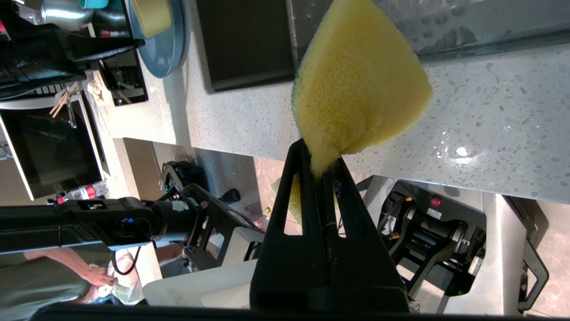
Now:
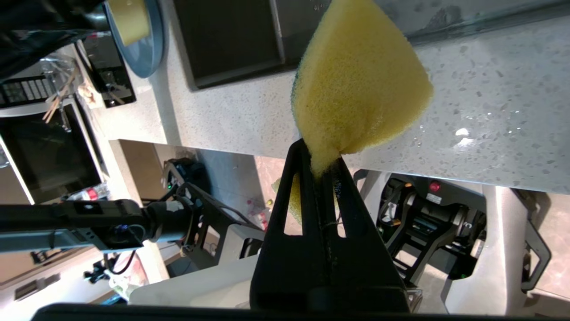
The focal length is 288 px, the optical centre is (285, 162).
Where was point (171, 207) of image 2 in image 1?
[176, 206]
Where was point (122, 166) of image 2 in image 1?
[124, 165]
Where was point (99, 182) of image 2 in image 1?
[99, 179]
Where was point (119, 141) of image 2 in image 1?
[124, 140]
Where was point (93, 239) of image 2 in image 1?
[100, 234]
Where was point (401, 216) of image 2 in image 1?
[401, 229]
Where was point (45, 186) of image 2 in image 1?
[44, 180]
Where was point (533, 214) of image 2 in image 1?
[532, 233]
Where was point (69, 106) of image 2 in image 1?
[76, 102]
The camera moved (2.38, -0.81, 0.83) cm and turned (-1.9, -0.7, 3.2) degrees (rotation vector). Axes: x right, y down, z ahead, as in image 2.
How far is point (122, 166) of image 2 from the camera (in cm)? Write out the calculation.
Same point in image 1: (124, 165)
Lens distortion: small
Corrected for the turn = (124, 165) rotated by (1.9, 0.7, -3.2) degrees = (129, 164)
Shift in x = 129 - 122 = 7 px, too small to triangulate
Depth ≈ 117.2 cm
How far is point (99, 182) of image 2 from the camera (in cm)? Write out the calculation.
Same point in image 1: (99, 179)
Lens distortion: small
Corrected for the turn = (99, 179) rotated by (1.9, 0.7, -3.2) degrees = (105, 179)
Shift in x = 105 - 99 = 6 px, too small to triangulate
Depth ≈ 135.0 cm
